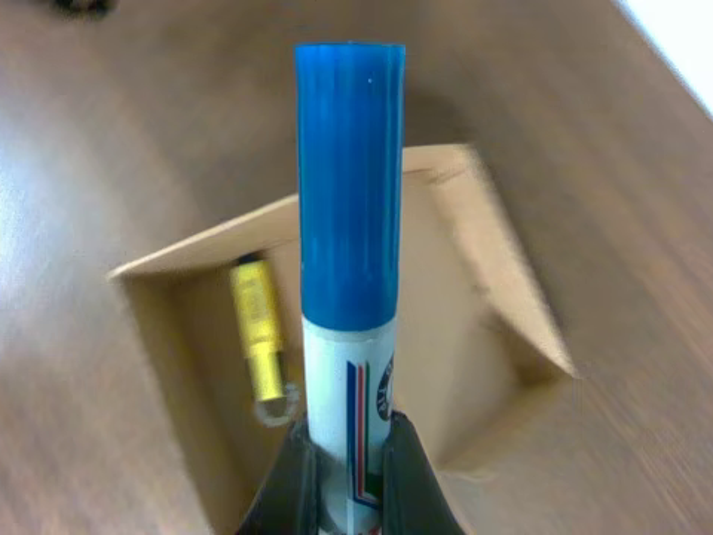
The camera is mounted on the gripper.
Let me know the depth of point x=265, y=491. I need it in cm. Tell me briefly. About 6.5 centimeters.
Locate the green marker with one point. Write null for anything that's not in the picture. null
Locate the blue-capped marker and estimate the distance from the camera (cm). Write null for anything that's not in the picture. x=351, y=210, 6.6 centimeters
